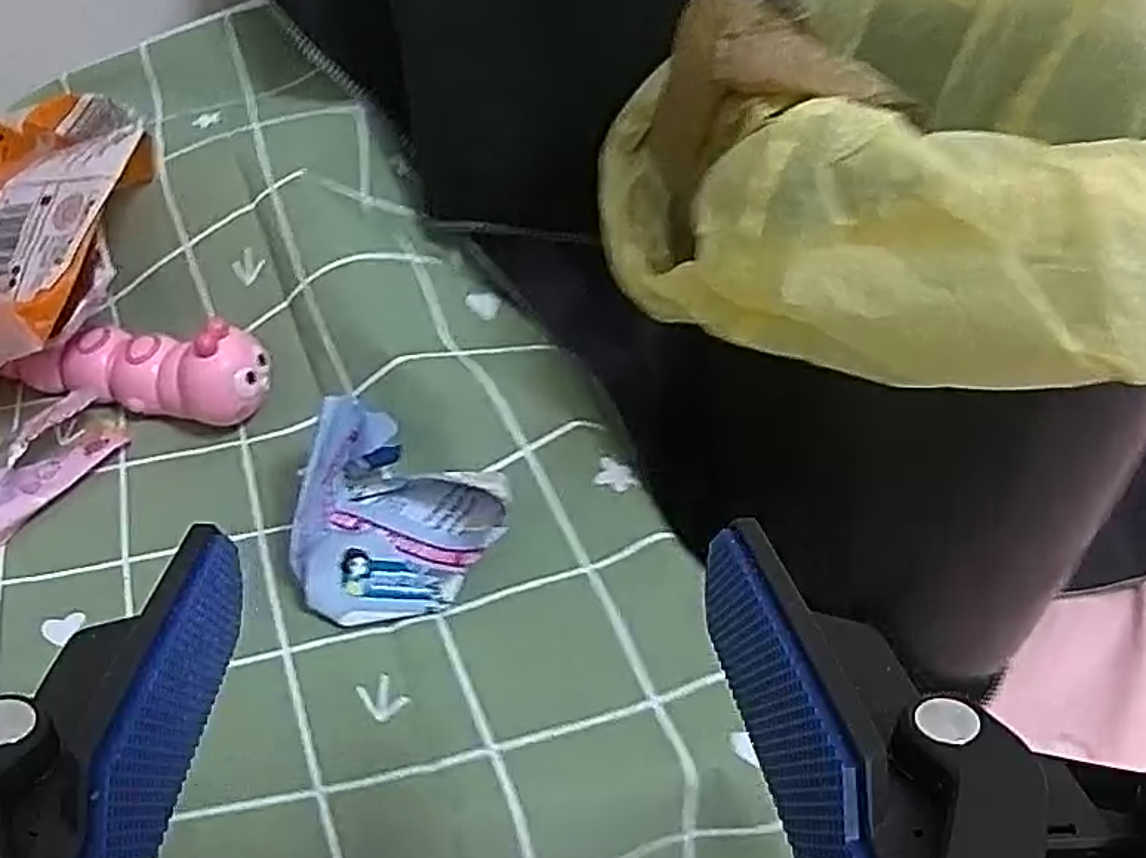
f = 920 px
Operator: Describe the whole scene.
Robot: A green cloth with a white grid and small heart, flower and arrow prints is spread out, with a crumpled light blue wrapper, a pink caterpillar toy and an orange package on it. To the right is a black bin lined with a translucent yellow bag. Two gripper jaws with blue ribbed pads reach in from the bottom of the view.
Operator: How much is the width of the blue crumpled wrapper @ (391, 525) in centimetres? Digits only.
Robot: 5.9
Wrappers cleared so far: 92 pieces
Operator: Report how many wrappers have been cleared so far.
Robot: 92 pieces
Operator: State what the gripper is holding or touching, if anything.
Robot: Nothing; the jaws are open and empty.
